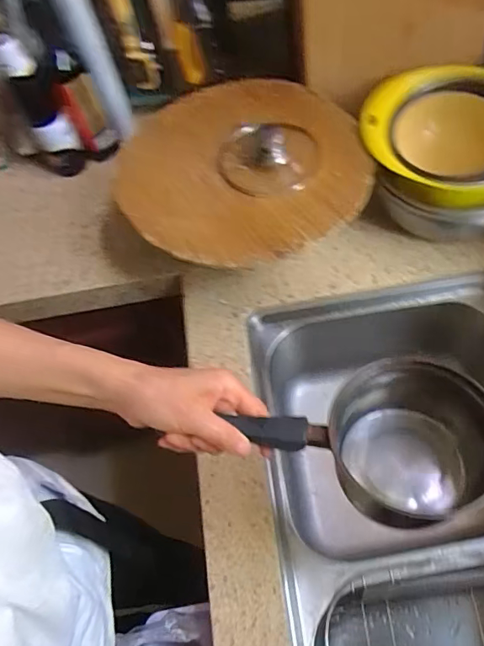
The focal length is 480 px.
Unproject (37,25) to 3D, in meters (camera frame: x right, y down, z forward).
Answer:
(-0.313, -0.462, 0.907)

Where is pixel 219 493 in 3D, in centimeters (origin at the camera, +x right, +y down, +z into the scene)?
(-2.6, 22.5, 59.9)

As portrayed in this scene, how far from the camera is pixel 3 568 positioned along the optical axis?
0.941ft

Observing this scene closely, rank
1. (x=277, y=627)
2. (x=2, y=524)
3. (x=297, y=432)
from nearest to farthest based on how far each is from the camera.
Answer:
(x=2, y=524)
(x=297, y=432)
(x=277, y=627)

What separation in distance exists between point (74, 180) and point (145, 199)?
294mm

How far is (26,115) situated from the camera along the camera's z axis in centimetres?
88.3

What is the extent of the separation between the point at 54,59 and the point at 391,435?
2.581ft

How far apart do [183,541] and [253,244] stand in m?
0.618

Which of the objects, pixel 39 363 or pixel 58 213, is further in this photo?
pixel 58 213

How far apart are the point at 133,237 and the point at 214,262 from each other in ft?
0.802

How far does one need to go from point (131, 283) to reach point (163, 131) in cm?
23.9

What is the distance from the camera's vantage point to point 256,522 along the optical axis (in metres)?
0.571

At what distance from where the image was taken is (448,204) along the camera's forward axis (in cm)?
68.4

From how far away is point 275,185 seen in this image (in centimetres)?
70.8

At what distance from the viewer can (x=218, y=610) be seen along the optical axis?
0.526 meters

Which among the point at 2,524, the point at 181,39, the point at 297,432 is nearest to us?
the point at 2,524

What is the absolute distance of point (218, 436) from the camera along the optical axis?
39.1cm

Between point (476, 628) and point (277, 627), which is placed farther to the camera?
point (476, 628)

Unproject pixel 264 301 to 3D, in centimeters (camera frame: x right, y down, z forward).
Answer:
(4.2, -2.7, 75.1)

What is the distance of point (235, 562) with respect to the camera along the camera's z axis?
54.9cm

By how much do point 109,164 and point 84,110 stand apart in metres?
0.093

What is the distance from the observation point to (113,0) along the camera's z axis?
2.915ft

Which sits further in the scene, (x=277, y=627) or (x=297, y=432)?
(x=277, y=627)
